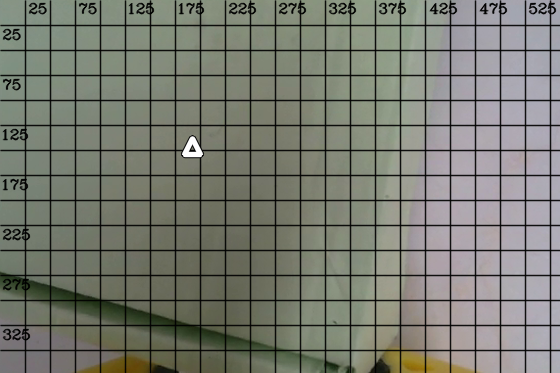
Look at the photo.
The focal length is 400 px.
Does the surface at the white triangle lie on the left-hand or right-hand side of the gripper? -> Left
